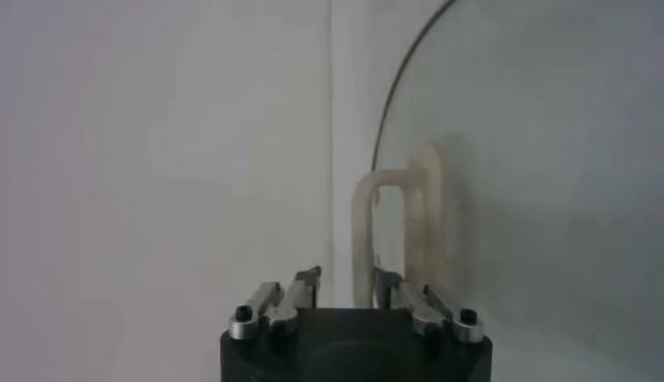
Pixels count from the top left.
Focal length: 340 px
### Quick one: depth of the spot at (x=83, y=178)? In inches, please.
about 16.9 inches

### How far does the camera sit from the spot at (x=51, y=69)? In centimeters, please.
about 41.1 centimeters

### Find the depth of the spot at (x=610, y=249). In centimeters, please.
about 12.7 centimeters

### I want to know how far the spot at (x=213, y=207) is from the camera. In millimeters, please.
about 467 millimeters

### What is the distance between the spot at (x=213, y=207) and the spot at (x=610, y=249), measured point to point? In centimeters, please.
about 43.4 centimeters

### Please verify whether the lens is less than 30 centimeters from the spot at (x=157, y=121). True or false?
false

